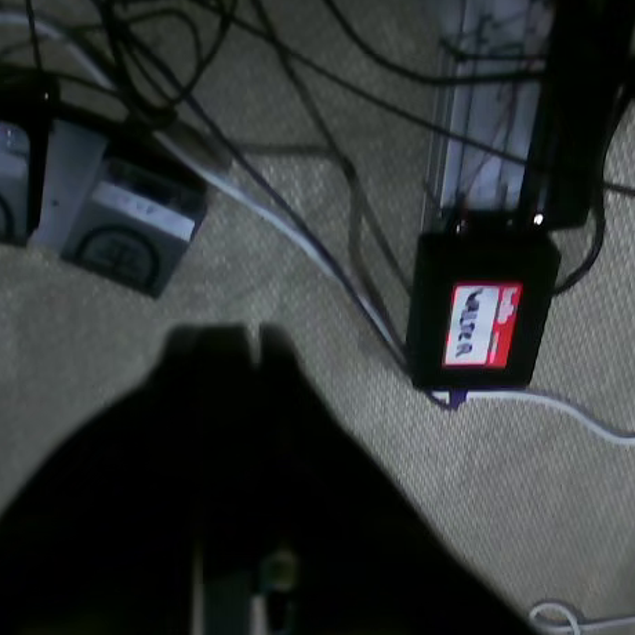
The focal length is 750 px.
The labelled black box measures 10 centimetres across.
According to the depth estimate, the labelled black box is 58 centimetres from the camera.
